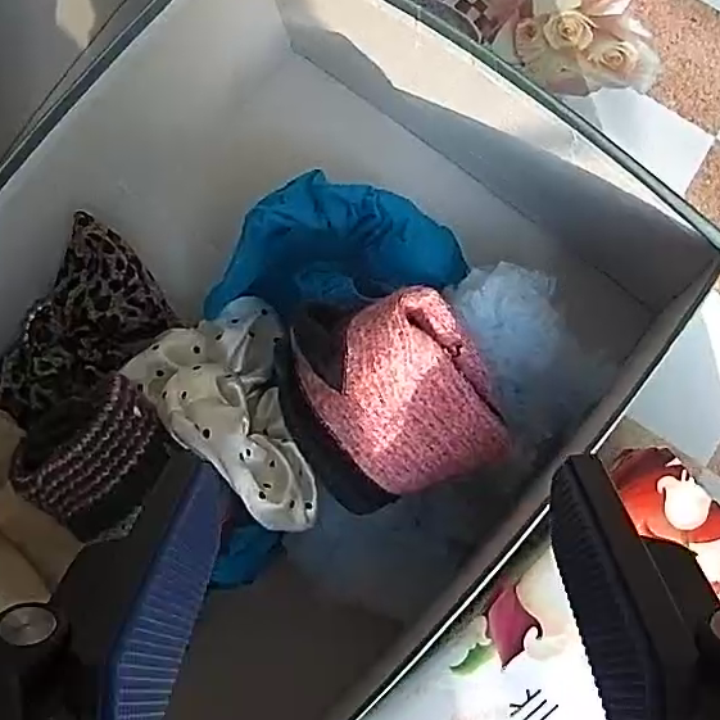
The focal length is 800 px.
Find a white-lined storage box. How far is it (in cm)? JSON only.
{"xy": [272, 66], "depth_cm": 34.6}
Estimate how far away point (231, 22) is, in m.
0.299
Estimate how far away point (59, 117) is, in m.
0.252
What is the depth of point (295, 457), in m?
0.250
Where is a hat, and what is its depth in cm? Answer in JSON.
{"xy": [393, 379], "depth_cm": 23.1}
